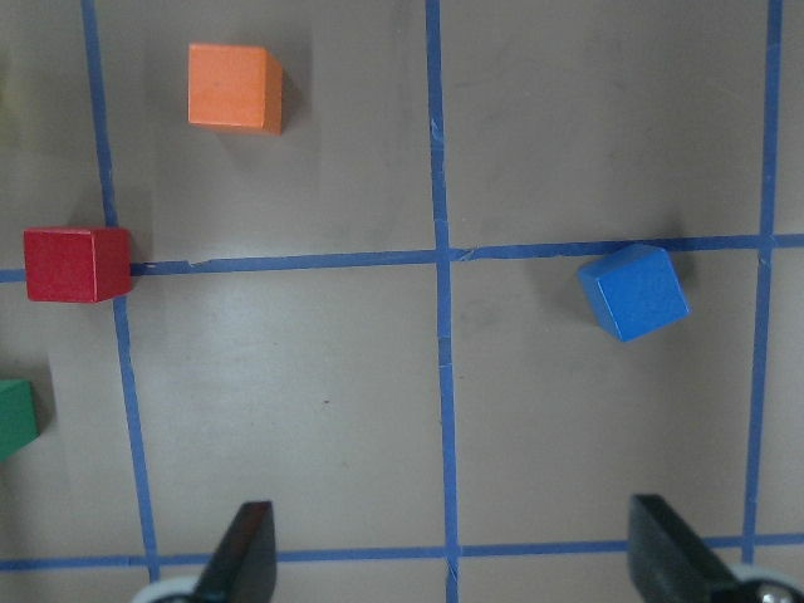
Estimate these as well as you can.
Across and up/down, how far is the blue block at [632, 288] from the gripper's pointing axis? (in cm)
The gripper should go 13.7 centimeters right and 4.1 centimeters up.
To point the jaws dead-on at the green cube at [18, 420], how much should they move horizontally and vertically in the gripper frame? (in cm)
The alignment correction needed for the green cube at [18, 420] in the gripper's own frame is 30.6 centimeters left and 6.3 centimeters down.
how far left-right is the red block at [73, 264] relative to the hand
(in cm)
Roughly 23.5 centimeters left.
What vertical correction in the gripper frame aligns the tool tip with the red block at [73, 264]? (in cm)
The up/down move of the end effector in its own frame that lines it up with the red block at [73, 264] is 5.7 centimeters up.
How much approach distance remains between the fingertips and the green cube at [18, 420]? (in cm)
About 27.5 centimeters.
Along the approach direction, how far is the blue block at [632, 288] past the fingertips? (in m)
Around 0.231 meters forward.
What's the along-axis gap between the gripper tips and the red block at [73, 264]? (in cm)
23.8 centimeters in the pointing direction.
